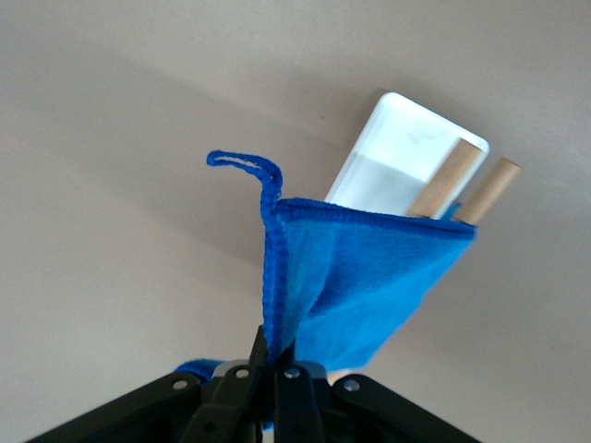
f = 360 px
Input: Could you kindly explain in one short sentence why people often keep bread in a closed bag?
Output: A closed bag helps stop the bread from drying out.
Input: Camera-wise, the towel near (x=369, y=285) or the surface at (x=218, y=329), which is closer?
Output: the towel near (x=369, y=285)
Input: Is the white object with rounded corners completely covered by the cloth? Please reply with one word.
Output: No
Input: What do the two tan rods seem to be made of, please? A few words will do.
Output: Light-coloured wood
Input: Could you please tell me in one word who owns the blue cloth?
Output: Unknown
